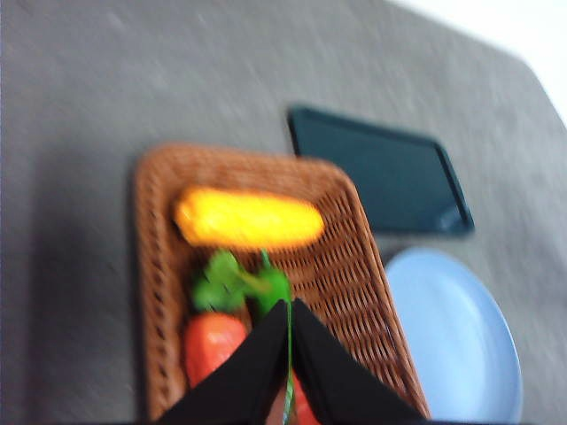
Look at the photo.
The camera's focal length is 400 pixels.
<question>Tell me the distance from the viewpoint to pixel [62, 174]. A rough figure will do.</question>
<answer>12 inches</answer>
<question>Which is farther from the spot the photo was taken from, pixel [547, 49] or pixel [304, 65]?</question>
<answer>pixel [547, 49]</answer>
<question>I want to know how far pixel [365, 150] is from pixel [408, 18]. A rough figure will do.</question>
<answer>17 inches</answer>
